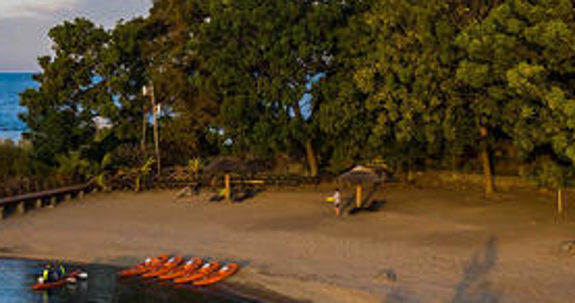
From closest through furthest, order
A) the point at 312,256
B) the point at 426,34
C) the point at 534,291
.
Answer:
the point at 534,291, the point at 312,256, the point at 426,34

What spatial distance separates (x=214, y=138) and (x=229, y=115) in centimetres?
367

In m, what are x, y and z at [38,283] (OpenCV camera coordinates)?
(-9.74, 5.13, 31.27)

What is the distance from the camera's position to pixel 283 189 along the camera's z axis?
164 feet

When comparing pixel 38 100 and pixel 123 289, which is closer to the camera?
pixel 123 289

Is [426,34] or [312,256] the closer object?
[312,256]

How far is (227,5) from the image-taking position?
48595mm

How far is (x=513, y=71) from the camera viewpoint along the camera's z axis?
111 ft

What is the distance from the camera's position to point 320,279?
3101 cm

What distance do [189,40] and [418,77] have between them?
17232 mm

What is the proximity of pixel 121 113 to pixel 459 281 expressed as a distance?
2868 centimetres

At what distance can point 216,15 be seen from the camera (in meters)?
48.7

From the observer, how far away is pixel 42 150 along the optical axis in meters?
49.9

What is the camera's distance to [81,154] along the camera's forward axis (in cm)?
5092

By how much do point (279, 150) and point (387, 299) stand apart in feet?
83.0

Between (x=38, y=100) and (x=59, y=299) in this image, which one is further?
(x=38, y=100)

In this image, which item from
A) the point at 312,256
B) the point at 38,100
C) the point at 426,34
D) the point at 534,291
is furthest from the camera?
the point at 38,100

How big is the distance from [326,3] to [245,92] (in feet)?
24.1

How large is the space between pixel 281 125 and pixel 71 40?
1471 centimetres

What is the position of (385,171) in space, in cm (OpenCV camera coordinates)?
(565, 108, 4892)

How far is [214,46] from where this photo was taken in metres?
49.2

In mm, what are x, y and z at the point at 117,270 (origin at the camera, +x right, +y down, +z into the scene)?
(-7164, 4965, 33844)

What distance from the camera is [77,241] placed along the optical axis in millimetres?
37874
